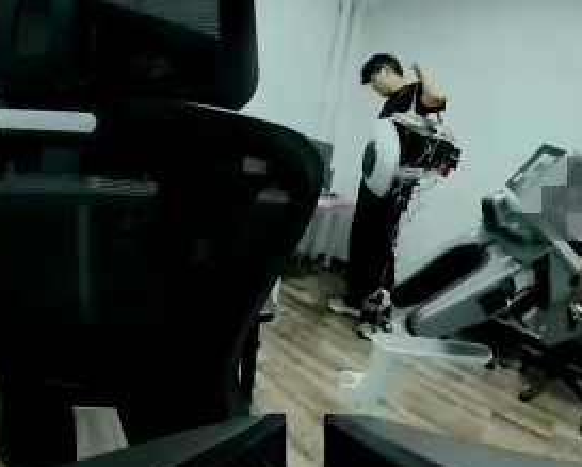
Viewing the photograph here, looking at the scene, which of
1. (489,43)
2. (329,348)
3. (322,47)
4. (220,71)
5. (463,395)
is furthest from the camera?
(322,47)

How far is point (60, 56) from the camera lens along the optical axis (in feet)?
0.640

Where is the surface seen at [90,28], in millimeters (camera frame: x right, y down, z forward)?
(-156, -161, 210)

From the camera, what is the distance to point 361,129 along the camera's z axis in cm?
302.8

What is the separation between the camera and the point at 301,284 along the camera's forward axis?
8.965 feet

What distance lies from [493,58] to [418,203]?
4.524 ft

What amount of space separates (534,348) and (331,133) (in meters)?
2.589

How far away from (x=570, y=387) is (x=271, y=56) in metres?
3.185

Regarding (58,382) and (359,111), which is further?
(359,111)

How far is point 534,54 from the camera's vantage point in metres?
1.974

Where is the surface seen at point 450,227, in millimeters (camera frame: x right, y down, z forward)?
(1335, -66, 2522)

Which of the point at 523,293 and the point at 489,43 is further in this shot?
the point at 489,43

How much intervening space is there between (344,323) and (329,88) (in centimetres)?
216.4

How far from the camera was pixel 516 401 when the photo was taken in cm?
138.4

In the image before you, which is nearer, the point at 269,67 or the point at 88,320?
the point at 88,320

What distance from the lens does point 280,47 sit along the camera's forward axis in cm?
249.2

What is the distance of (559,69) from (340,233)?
2413 millimetres

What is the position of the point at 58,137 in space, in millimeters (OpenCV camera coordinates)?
(-196, -83, 239)

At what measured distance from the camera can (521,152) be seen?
210.7 centimetres

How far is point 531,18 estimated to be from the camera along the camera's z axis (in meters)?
1.949

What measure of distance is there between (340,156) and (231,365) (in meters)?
2.950

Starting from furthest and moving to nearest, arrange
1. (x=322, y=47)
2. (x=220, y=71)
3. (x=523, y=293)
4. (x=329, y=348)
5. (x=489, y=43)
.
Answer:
(x=322, y=47) > (x=489, y=43) > (x=329, y=348) > (x=220, y=71) > (x=523, y=293)

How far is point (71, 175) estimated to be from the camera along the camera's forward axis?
26.8 centimetres
